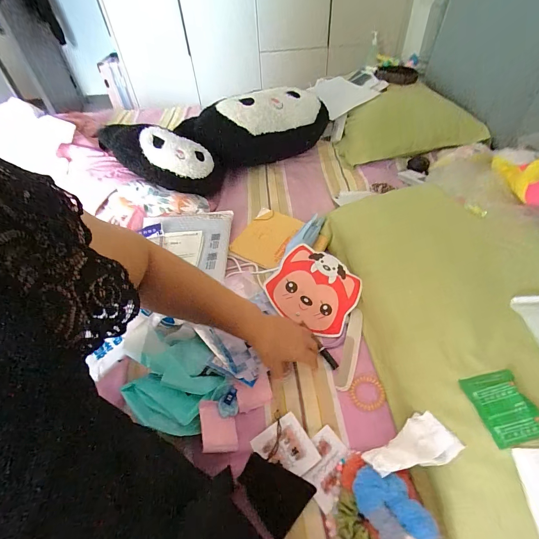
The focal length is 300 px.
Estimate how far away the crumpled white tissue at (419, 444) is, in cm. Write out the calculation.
Edge pixels: (381, 476), (445, 426)
Physical size ≈ 10.6 cm
Apparent size = sqrt((445 - 381)^2 + (476 - 426)^2) = 81 px
Depth = focal length * physical size / apparent size = 300 * 10.6 / 81 = 39.3 cm
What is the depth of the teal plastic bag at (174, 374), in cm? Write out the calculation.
Edge pixels: (190, 328), (144, 426)
Physical size ≈ 16.9 cm
Apparent size = sqrt((190 - 144)^2 + (426 - 328)^2) = 108 px
Depth = focal length * physical size / apparent size = 300 * 16.9 / 108 = 46.9 cm
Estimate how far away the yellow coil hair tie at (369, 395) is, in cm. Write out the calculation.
Edge pixels: (348, 393), (385, 393)
Physical size ≈ 6.0 cm
Apparent size = 385 - 348 = 37 px
Depth = focal length * physical size / apparent size = 300 * 6.0 / 37 = 48.6 cm
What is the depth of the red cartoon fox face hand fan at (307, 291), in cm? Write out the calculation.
Edge pixels: (266, 281), (344, 327)
Physical size ≈ 17.4 cm
Apparent size = sqrt((344 - 266)^2 + (327 - 281)^2) = 91 px
Depth = focal length * physical size / apparent size = 300 * 17.4 / 91 = 57.4 cm
